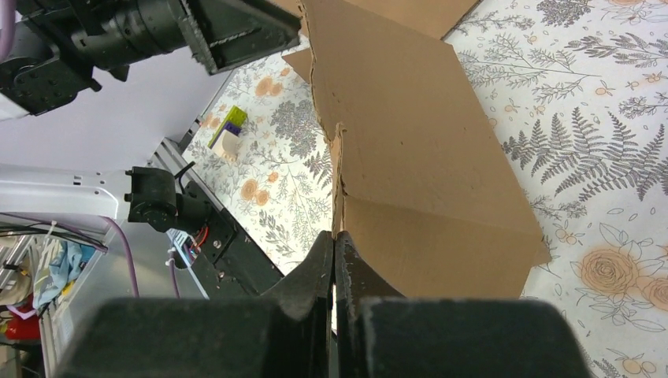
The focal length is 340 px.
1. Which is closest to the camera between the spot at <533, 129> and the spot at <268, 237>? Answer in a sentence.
The spot at <533, 129> is closer.
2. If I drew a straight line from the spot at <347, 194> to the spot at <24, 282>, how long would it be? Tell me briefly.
Looks like 144 centimeters.
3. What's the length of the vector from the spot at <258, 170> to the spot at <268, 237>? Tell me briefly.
Roughly 13 centimeters.
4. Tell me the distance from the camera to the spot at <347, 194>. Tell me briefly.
Looks like 18 centimeters.
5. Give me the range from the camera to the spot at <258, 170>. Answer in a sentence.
I'd say 61 centimeters.
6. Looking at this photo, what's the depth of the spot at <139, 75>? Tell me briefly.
About 72 centimeters.
